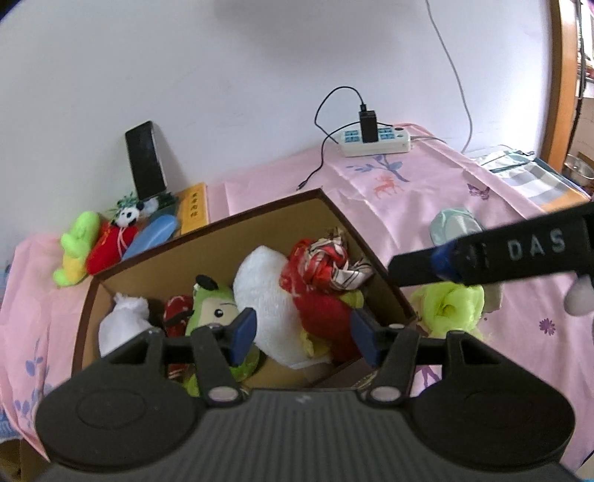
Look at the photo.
<question>Has pixel [481, 326] got more than 65 cm of space between it and the camera? Answer yes or no.</question>
<answer>No</answer>
<question>How far is pixel [485, 129] from me, looking through this camera in cm? No need to be exact.</question>
<answer>80 cm or so.</answer>
<question>Please estimate how far pixel [412, 270] lies from pixel [321, 230]. Measure in cm. No need to be exact.</question>
<answer>Around 22 cm.</answer>
<question>Estimate, in the real 3D scene, the distance from pixel [421, 48] to pixel [485, 129]. Measure in cm. No need to be exact.</question>
<answer>Around 44 cm.</answer>
<question>closest to cam between pixel [319, 214] and pixel [412, 270]?</question>
<answer>pixel [412, 270]</answer>
<question>Tell me how far into the scene pixel [321, 230] sits, measured from the camera. Measure in cm. No need to be exact.</question>
<answer>Close to 35 cm.</answer>
<question>What distance separates pixel [333, 150] from the camera in cm? No need to be exact.</question>
<answer>The depth is 64 cm.</answer>
